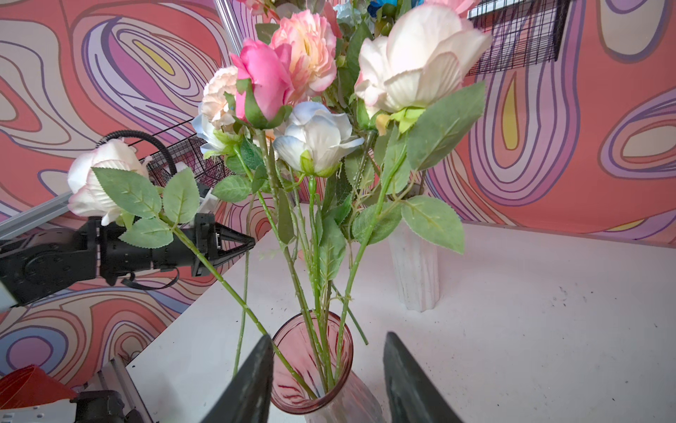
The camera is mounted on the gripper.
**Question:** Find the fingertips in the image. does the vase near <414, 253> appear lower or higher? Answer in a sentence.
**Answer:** In the image, the vase near <414, 253> appears higher than the fingertips.

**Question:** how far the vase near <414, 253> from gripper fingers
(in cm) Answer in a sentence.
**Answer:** The gap from the gripper tips to the vase near <414, 253> is around 34.4 centimetres.

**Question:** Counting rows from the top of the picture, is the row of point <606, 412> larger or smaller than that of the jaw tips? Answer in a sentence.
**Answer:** The row number is larger for point <606, 412>.

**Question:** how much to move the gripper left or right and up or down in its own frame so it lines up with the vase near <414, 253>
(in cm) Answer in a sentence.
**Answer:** The sideways and vertical offset from the gripper's axis to the vase near <414, 253> is 15.7 centimetres right and 15.3 centimetres down.

